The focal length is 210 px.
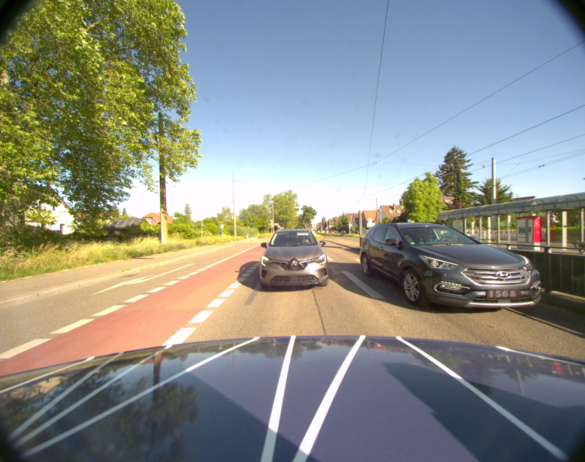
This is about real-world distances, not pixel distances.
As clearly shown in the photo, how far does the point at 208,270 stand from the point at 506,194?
209 ft

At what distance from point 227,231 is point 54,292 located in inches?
1489

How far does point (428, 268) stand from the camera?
366cm

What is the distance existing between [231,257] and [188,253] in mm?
4008

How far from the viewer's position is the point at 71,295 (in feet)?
19.6

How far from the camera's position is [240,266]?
977cm

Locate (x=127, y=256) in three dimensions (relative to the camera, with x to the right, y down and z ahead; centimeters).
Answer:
(-897, 126, 1109)

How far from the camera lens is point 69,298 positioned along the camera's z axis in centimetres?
566

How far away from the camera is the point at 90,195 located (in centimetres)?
1256

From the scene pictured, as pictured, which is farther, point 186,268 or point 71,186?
point 71,186

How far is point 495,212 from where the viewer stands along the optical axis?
1335 cm

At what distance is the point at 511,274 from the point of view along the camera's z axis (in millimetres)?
3118

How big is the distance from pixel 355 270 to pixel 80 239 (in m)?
27.6

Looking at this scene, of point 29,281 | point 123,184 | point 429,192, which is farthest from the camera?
point 429,192

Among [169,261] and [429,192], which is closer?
[169,261]

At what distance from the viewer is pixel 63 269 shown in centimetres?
812

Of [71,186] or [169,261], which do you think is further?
[71,186]

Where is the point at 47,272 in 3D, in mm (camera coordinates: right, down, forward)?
(-8993, 1420, 7495)

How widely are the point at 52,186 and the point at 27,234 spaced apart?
468cm

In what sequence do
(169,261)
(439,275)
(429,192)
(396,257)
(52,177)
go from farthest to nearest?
1. (429,192)
2. (169,261)
3. (52,177)
4. (396,257)
5. (439,275)

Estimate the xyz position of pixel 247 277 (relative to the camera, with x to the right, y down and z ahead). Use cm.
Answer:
(-170, 161, 750)

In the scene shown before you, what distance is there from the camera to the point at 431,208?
39766 mm

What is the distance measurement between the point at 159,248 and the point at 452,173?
84836 millimetres
